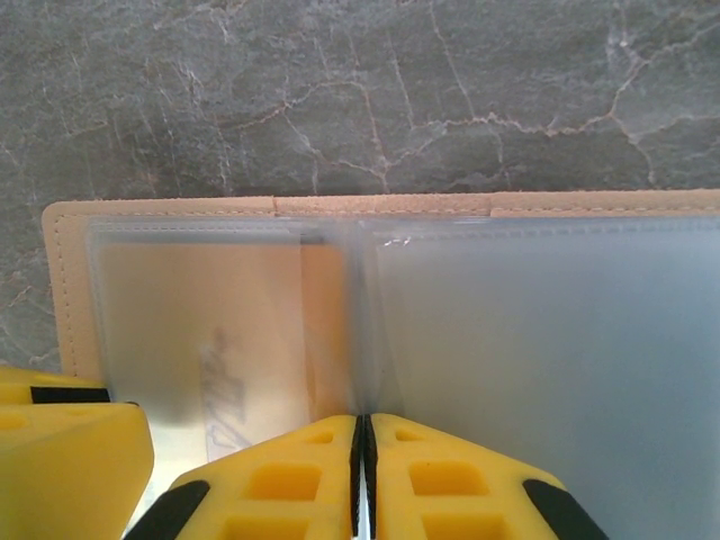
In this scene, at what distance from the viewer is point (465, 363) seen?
0.269 ft

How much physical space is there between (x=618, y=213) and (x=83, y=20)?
11.9 cm

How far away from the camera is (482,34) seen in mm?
77

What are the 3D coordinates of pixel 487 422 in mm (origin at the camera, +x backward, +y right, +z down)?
(-83, 23, 29)

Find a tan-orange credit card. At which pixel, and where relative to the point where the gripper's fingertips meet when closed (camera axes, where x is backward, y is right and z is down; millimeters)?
(214,326), offset (-3, -33, -22)

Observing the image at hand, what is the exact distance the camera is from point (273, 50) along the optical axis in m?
0.088

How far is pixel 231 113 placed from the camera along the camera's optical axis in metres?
0.092

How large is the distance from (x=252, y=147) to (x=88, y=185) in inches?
1.81

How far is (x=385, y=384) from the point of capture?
0.287 ft

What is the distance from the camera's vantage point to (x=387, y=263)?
83mm

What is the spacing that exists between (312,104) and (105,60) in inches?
2.05

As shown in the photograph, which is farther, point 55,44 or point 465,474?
point 55,44

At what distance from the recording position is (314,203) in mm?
88

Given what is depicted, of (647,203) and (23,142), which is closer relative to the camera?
(647,203)

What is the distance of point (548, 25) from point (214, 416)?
0.337 ft

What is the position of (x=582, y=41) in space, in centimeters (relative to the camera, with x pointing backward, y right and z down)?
(-7.3, 3.6, -3.8)

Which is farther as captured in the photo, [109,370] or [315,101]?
[109,370]

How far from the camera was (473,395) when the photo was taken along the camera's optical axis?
83 mm
